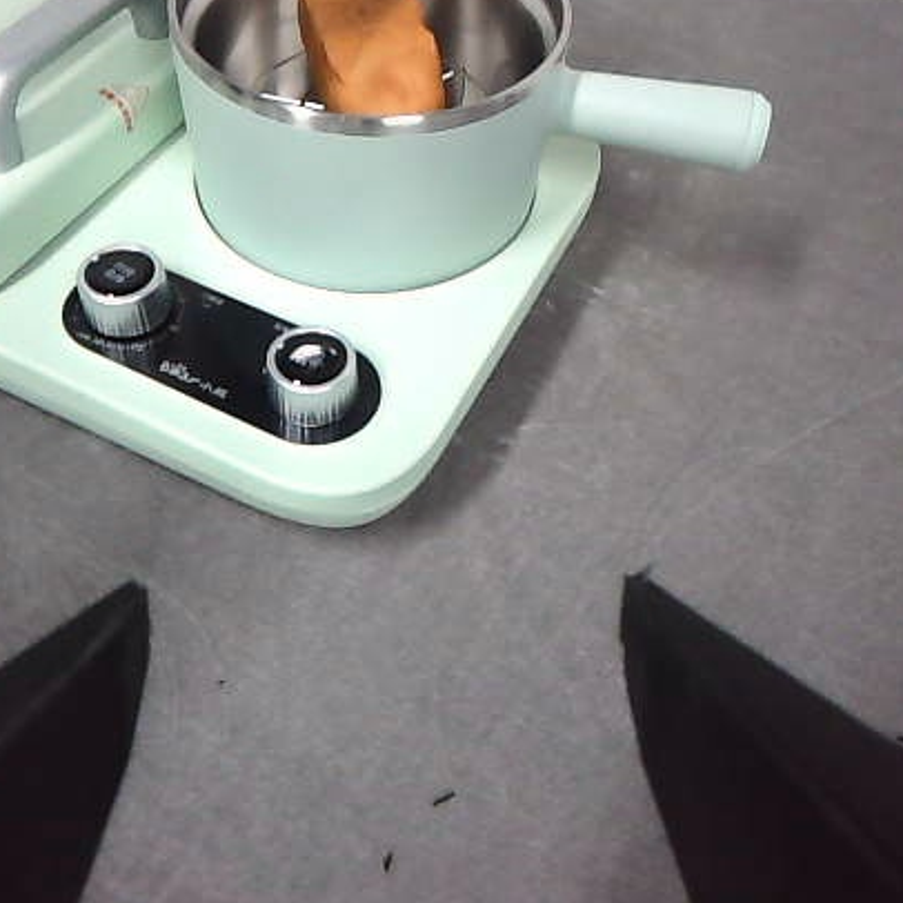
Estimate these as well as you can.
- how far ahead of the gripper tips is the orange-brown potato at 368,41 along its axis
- 30.2 centimetres
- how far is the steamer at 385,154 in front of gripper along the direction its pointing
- 25.4 centimetres
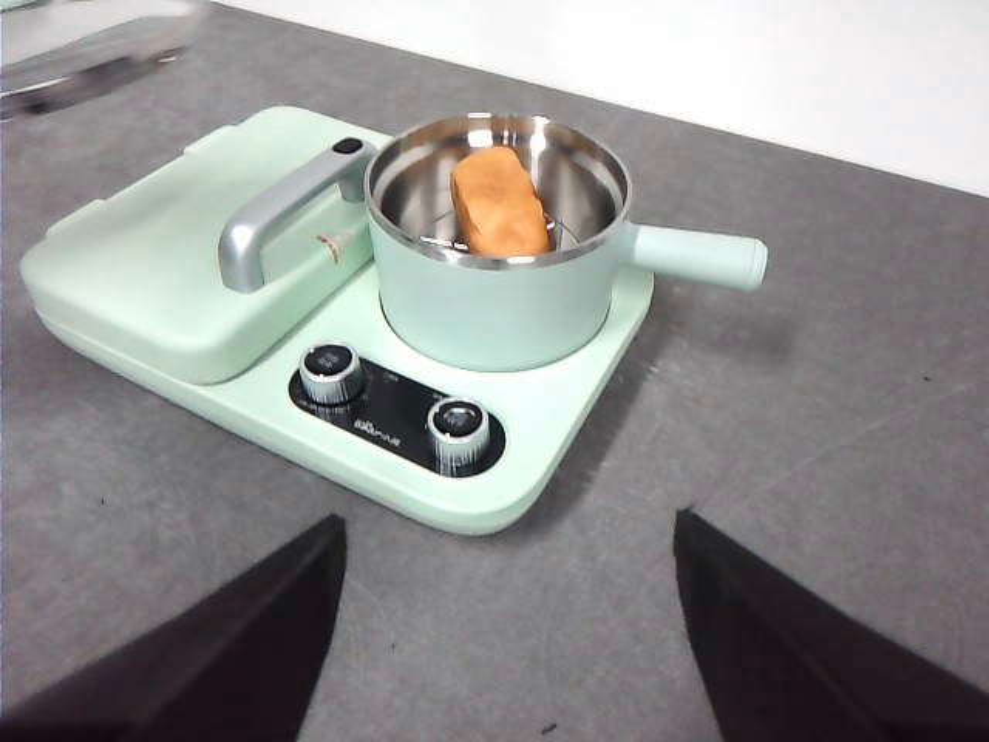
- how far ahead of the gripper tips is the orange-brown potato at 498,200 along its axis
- 30.7 centimetres
